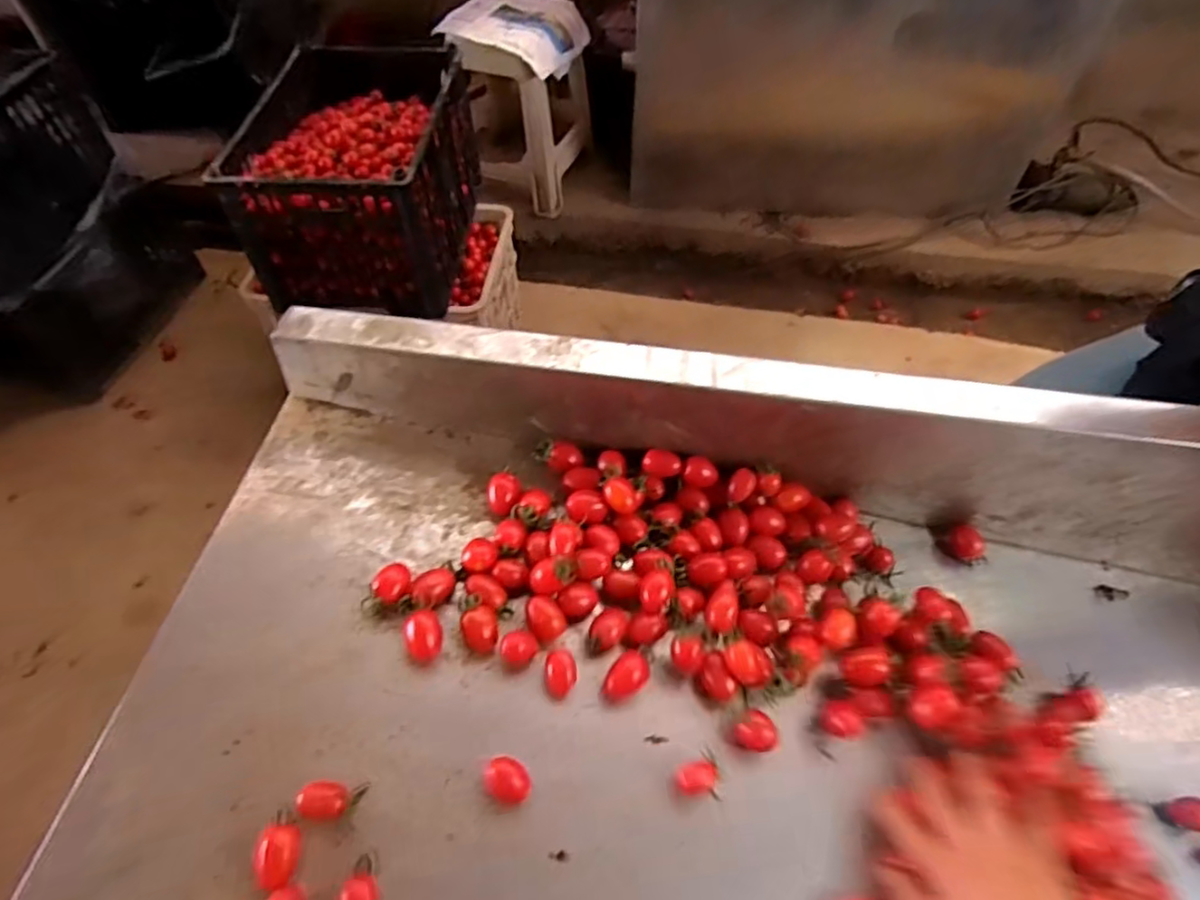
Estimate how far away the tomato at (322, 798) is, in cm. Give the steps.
Endpoints: (294, 800), (350, 800)
Physical span ≈ 3.8 cm
Apparent span = 350 − 294 = 56 px
Focal length ≈ 660 px
Distance from the camera = focal length × physical span ÷ apparent span = 660 × 3.8 ÷ 56 = 44.8 cm
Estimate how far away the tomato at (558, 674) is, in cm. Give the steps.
Endpoints: (559, 647), (559, 701)
Physical span ≈ 4.2 cm
Apparent span = 701 − 647 = 54 px
Distance from the camera = focal length × physical span ÷ apparent span = 660 × 4.2 ÷ 54 = 51.3 cm
